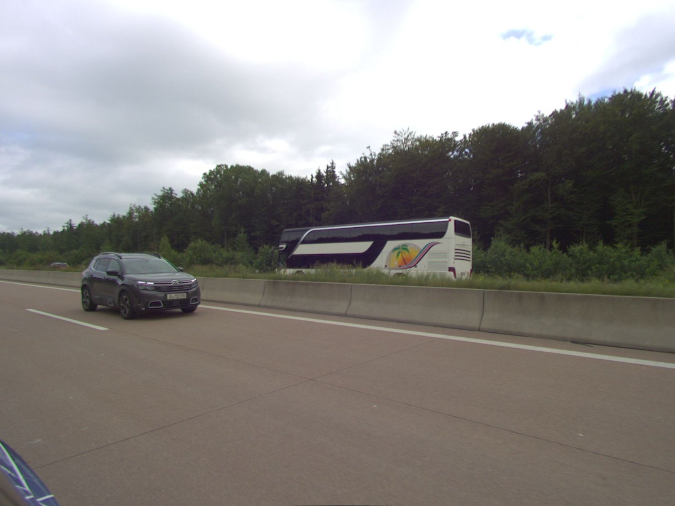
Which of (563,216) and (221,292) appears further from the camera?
(563,216)

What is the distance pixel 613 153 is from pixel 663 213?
12.0m

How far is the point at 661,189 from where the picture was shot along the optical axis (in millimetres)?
53876

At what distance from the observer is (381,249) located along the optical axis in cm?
2435

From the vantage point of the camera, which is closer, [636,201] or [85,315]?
[85,315]

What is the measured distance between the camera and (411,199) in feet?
239

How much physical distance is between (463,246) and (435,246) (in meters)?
1.53

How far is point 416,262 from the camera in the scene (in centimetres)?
2278

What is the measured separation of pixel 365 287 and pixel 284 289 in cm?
302

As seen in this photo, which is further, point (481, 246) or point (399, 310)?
point (481, 246)

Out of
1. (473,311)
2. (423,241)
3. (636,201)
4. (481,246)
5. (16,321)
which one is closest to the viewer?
(473,311)

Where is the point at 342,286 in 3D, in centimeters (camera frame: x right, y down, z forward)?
(14, 84, 1099)

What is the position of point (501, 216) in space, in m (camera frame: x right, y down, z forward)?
(25.57, -5.41, 64.82)

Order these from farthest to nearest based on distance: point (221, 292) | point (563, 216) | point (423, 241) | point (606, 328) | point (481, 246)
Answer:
1. point (563, 216)
2. point (423, 241)
3. point (481, 246)
4. point (221, 292)
5. point (606, 328)

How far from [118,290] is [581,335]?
13002 millimetres

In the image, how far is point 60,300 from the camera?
1648 centimetres

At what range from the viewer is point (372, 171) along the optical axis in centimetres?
7914

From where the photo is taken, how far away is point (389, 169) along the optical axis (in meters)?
76.9

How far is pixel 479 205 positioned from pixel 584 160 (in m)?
16.6

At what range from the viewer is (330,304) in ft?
36.6

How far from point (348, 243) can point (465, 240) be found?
7.61m

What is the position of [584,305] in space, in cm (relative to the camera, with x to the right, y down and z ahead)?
(430, 89, 727)

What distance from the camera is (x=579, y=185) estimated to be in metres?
59.8
